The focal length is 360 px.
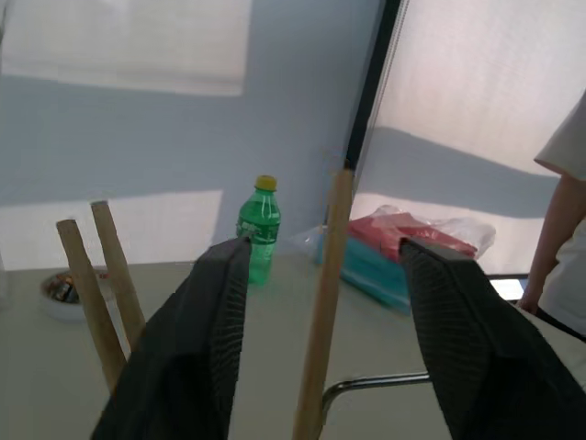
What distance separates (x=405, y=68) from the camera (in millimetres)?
935

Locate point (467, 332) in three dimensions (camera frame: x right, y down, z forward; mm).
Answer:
(32, 21, 65)

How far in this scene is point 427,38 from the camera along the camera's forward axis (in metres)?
0.932

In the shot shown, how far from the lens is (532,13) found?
108.3 centimetres

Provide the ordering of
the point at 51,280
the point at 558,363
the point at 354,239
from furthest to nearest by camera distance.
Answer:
the point at 354,239 → the point at 51,280 → the point at 558,363

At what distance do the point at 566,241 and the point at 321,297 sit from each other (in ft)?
3.179

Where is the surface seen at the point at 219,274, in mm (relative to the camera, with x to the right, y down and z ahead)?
(-15, 11, 74)

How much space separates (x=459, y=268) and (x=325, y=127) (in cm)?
86.1

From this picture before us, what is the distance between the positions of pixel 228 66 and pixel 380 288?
0.520 meters

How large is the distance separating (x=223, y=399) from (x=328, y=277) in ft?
0.140

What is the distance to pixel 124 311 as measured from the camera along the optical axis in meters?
0.134

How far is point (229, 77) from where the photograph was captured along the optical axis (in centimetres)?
73.5

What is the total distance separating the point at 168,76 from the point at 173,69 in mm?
16

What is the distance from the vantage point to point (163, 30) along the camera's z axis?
630 millimetres

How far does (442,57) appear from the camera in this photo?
979mm

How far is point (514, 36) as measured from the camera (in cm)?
108.3

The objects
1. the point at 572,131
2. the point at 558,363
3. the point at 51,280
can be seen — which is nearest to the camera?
the point at 558,363

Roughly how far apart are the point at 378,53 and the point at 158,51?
52.7 centimetres

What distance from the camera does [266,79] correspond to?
780 mm

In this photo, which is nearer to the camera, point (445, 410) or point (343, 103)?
point (445, 410)

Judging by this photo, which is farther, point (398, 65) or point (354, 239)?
point (398, 65)

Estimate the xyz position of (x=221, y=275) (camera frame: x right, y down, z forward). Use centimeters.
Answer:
(-1.4, 1.1, 7.4)

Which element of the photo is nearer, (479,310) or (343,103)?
(479,310)
